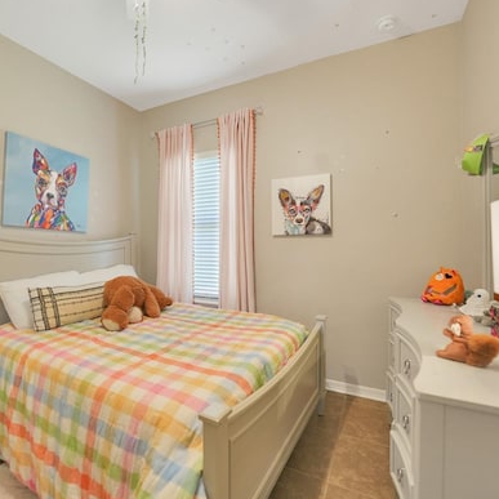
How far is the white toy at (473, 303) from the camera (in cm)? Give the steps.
Edge pixels: (486, 290), (471, 317)
Real size ≈ 15.6 cm
Size in the image = √((486 − 471)² + (317 − 290)²) = 31 px
Focal length ≈ 300 px
Distance = focal length × real size ÷ size in the image = 300 × 15.6 ÷ 31 = 151.0 cm
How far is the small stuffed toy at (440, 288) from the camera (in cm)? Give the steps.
Edge pixels: (421, 295), (464, 295)
Real size ≈ 27.2 cm
Size in the image = 464 − 421 = 43 px
Distance = focal length × real size ÷ size in the image = 300 × 27.2 ÷ 43 = 189.8 cm
